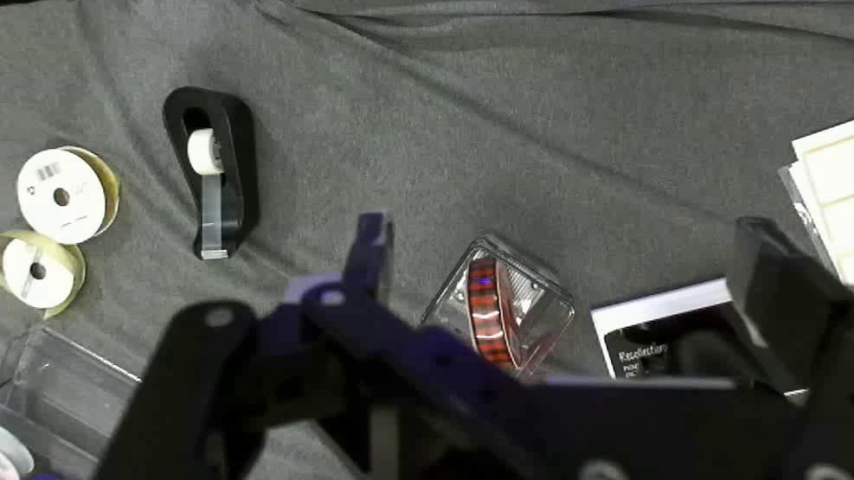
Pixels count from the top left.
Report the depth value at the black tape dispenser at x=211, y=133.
58.2 centimeters
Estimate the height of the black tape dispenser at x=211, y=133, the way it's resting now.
6.9 centimeters
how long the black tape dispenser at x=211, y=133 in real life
14.9 centimeters
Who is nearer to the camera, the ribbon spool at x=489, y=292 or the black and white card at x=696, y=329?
the ribbon spool
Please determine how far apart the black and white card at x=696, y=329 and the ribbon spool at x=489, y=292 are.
22.2 centimeters
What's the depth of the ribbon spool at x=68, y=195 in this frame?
65.8 centimeters
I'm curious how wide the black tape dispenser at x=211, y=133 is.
6.5 centimeters
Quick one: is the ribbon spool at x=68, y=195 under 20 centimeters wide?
yes
